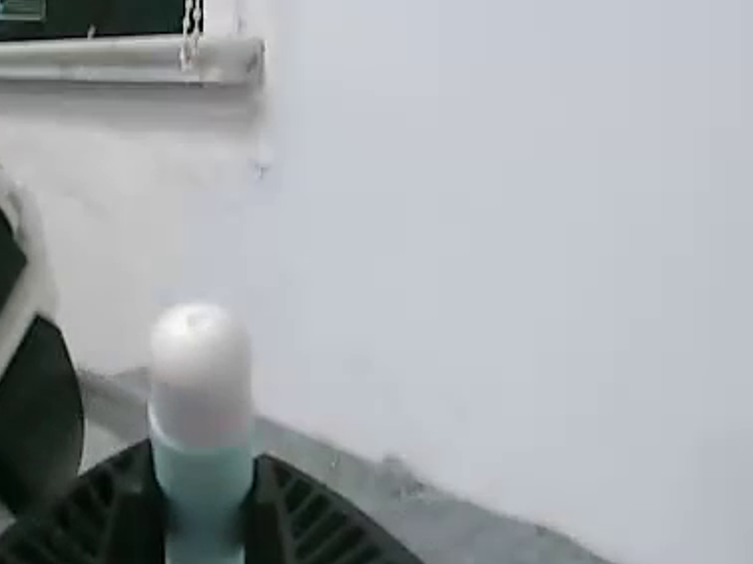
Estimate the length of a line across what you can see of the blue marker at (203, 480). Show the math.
Real span ≈ 1.2 cm
Edges: (158, 480), (251, 480)
Span in pixels = 251 - 158 = 93 px
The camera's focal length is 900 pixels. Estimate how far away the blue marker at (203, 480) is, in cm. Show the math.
Distance from the camera = focal length × real span / span in pixels = 900 × 1.2 / 93 = 11.6 cm
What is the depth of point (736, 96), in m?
0.381
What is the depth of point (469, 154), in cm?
47.3
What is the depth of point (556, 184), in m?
0.443
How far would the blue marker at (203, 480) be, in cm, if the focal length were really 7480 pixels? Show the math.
Distance from the camera = focal length × real span / span in pixels = 7480 × 1.2 / 93 = 96.5 cm
